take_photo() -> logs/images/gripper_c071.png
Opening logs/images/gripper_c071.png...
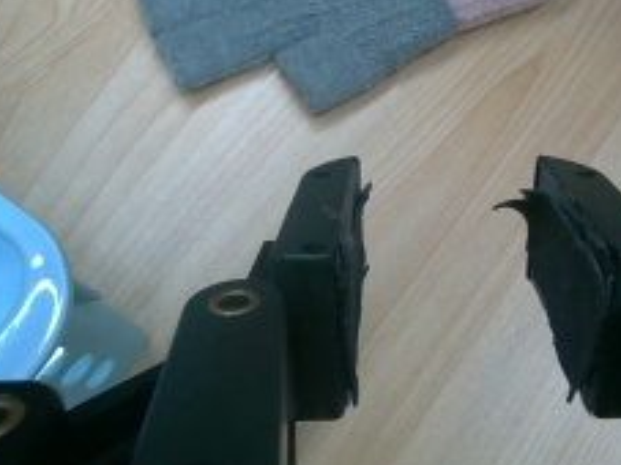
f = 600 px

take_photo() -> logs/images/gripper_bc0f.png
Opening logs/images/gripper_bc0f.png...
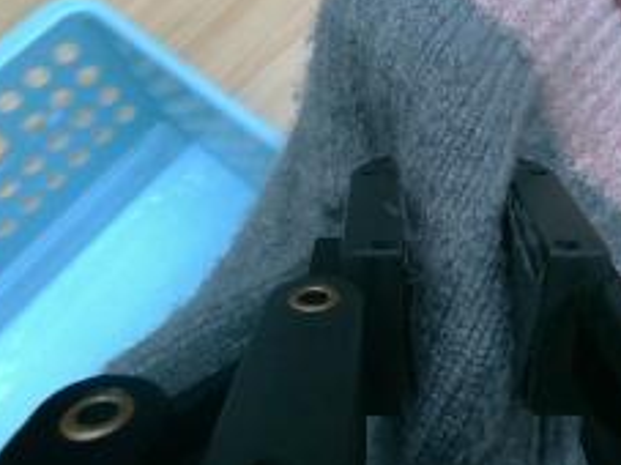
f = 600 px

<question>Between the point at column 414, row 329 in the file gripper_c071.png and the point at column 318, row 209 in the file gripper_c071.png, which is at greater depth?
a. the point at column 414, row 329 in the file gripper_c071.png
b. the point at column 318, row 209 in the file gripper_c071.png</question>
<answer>a.</answer>
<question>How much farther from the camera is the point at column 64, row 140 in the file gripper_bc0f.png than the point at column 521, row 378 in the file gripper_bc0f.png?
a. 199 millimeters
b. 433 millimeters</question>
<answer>a.</answer>
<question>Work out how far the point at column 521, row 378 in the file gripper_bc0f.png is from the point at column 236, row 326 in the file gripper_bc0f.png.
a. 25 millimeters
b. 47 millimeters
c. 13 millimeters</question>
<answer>b.</answer>
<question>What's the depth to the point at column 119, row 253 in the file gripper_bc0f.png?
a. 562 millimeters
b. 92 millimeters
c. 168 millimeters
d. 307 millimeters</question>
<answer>d.</answer>
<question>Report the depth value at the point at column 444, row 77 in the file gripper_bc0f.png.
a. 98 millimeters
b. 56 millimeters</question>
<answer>a.</answer>
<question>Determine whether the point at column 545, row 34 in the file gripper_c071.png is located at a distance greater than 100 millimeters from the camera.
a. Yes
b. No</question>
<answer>a.</answer>
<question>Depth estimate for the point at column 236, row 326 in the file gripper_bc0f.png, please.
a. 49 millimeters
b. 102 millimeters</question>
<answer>b.</answer>
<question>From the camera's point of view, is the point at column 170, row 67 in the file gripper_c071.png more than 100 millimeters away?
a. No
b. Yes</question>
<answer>b.</answer>
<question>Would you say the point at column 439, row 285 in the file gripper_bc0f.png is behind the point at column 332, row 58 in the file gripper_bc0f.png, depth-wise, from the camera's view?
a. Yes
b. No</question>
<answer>b.</answer>
